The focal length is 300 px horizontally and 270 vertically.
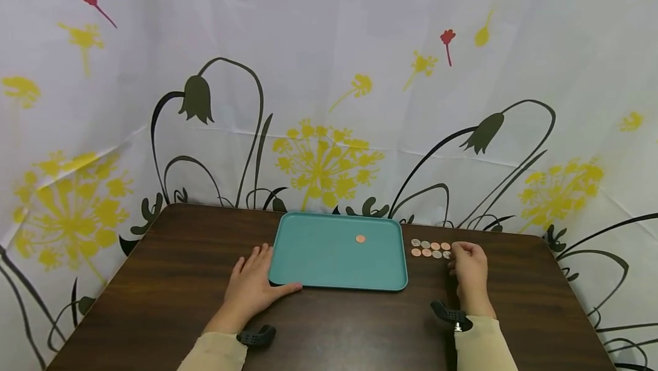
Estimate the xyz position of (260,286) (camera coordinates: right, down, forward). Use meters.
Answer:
(-0.127, 0.210, 0.580)

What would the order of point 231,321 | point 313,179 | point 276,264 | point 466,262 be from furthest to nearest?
point 313,179 → point 276,264 → point 466,262 → point 231,321

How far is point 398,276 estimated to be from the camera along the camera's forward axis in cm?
65.4

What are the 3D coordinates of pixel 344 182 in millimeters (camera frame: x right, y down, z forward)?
(39, -8, 746)

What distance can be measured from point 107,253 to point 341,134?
55.0 cm

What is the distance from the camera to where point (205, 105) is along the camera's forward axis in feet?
2.126

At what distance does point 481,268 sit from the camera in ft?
1.931

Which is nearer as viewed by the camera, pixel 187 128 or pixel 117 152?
pixel 117 152

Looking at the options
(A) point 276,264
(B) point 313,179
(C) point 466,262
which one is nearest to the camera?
(C) point 466,262

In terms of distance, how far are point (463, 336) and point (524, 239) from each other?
0.440 meters

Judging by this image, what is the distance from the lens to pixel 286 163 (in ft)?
2.391

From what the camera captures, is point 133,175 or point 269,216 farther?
point 269,216

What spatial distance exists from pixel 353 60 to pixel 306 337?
0.579 m

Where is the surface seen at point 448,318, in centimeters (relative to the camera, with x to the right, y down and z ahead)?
(22.0, 27.2, 53.1)

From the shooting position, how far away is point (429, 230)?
80.5 centimetres

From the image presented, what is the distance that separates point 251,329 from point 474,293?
1.392ft

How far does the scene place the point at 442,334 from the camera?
564 millimetres

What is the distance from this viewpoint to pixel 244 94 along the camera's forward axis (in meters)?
0.629

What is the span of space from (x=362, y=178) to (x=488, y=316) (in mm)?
411

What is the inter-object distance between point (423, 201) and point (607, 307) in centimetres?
47.6

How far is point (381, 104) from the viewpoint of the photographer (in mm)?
615

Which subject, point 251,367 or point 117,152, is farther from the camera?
point 117,152

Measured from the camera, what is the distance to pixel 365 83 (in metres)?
0.589
